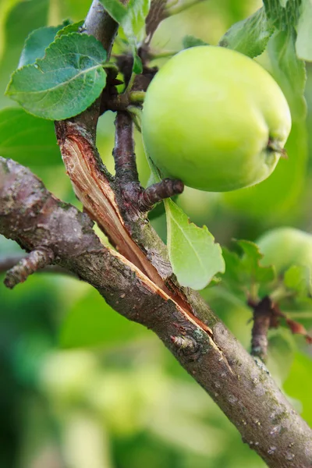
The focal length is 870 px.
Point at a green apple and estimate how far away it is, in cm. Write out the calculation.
Position in the image: (215, 119)
Edges: (151, 82), (278, 158)
Apparent size = √((278 − 151)² + (158 − 82)²) = 148 px
Real size ≈ 5.8 cm
Depth = focal length × real size ÷ apparent size = 870 × 5.8 ÷ 148 = 34.1 cm
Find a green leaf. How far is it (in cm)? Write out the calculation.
Position in the image: (62, 78)
Edges: (21, 104), (104, 50)
Apparent size = √((104 − 21)² + (104 − 50)²) = 99 px
Real size ≈ 4.3 cm
Depth = focal length × real size ÷ apparent size = 870 × 4.3 ÷ 99 = 37.8 cm
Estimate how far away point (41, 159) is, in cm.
47.2
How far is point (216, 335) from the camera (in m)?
0.39
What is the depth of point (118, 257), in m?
0.36
